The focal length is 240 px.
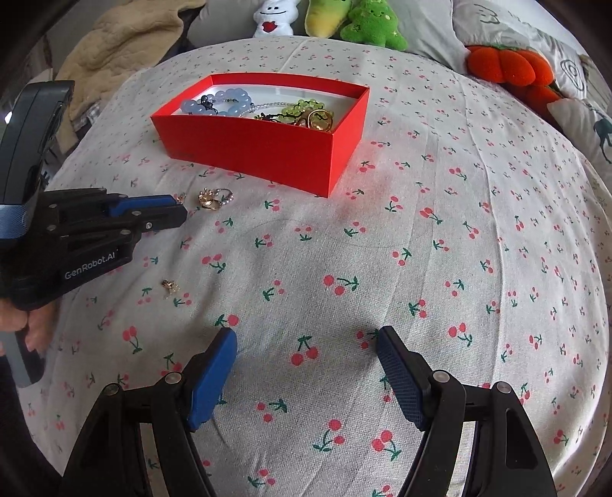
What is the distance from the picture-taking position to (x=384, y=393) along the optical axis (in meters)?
0.100

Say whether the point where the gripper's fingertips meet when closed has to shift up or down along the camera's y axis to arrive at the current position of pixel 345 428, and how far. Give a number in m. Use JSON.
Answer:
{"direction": "down", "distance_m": 0.037}

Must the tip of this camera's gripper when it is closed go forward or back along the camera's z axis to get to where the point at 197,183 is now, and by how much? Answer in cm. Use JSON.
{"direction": "forward", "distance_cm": 4.5}

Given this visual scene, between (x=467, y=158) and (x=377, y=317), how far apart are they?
196 millimetres

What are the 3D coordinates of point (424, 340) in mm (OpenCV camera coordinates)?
(63, 38, 112)

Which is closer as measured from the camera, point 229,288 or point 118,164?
point 229,288

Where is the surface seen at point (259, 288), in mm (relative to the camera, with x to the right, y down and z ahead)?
(-27, 11, 131)

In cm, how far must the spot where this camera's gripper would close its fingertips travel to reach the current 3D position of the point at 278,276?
3.7

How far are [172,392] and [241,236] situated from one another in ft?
0.343

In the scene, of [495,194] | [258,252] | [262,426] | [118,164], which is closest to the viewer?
[262,426]

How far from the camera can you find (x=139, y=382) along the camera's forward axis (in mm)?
97

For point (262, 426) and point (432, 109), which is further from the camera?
point (432, 109)

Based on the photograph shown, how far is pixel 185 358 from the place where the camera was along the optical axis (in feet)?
0.352

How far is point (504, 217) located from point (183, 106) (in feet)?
0.976

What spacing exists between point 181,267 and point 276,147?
0.100 m

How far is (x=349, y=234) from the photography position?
142 mm

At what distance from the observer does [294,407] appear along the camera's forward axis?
9.4cm

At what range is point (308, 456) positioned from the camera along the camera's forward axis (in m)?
0.083

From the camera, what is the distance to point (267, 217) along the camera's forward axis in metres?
0.152

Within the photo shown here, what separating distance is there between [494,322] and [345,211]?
0.125m

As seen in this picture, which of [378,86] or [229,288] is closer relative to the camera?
[229,288]

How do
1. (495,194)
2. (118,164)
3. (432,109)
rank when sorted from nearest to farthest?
(495,194) < (118,164) < (432,109)

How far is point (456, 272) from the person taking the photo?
12.9cm

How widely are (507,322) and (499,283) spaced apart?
2.8 centimetres

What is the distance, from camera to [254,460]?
8.0 cm

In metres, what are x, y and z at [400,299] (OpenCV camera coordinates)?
(0.052, 0.017, 0.123)

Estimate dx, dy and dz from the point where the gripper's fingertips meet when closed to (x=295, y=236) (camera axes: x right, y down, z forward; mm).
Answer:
(-8, -56, 14)
